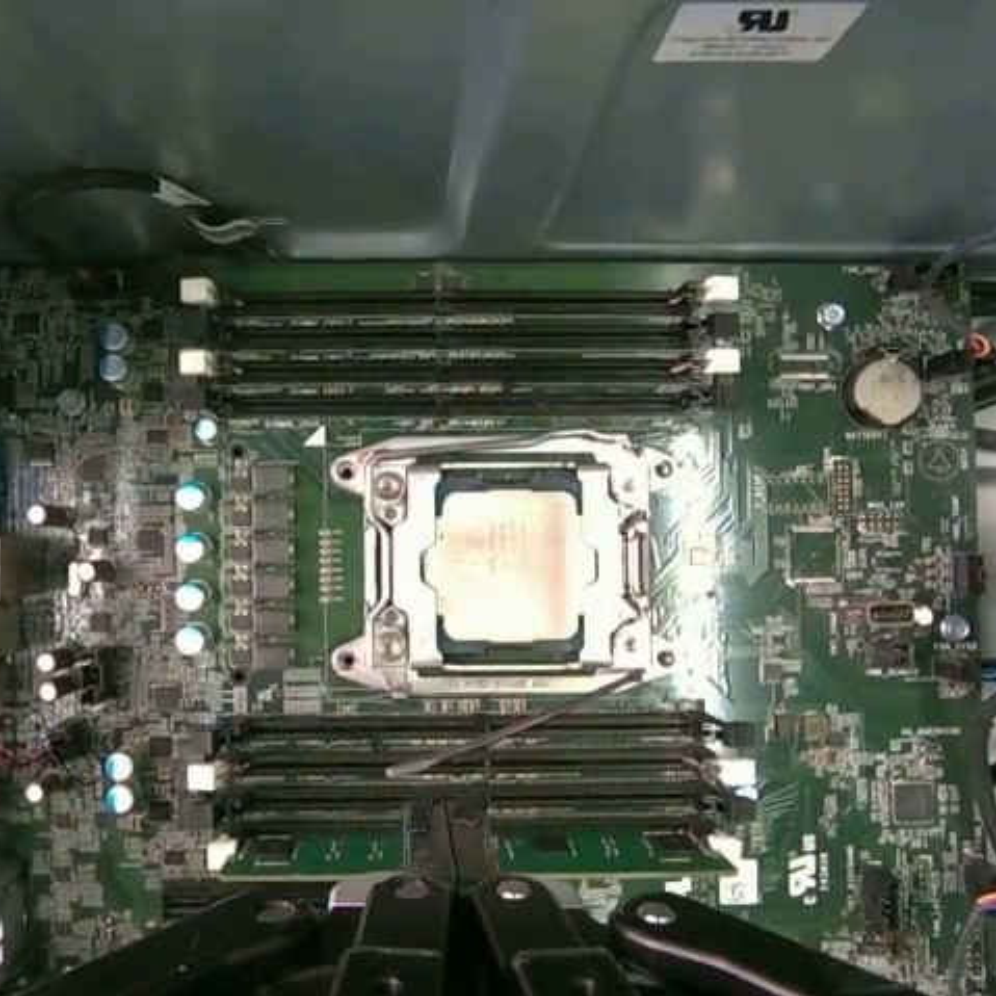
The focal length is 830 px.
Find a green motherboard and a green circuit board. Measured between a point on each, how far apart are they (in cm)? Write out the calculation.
Green motherboard: at (391, 508), depth: about 24.1 cm
Green circuit board: at (811, 577), depth: about 24.6 cm
Offset in the image plane: about 12.8 cm
Depth offset = 24.6 - 24.1 = 0.5 cm
Distance = sqrt(offset in the image plane^2 + depth offset^2) = sqrt(12.8^2 + 0.5^2) = 12.8 cm
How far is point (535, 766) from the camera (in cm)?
24.0
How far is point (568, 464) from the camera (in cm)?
24.1
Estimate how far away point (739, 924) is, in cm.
10.2
